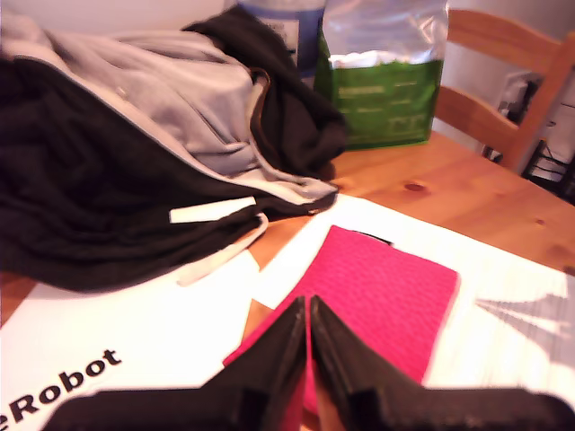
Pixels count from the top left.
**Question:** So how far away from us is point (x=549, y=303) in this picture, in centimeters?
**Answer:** 40.3

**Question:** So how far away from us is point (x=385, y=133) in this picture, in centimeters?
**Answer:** 62.3

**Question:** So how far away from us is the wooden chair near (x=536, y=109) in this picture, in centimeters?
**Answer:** 62.3

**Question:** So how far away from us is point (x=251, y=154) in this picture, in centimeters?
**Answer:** 52.7

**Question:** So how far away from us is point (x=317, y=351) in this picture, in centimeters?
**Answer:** 10.5

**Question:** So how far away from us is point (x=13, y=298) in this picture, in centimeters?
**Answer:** 38.8

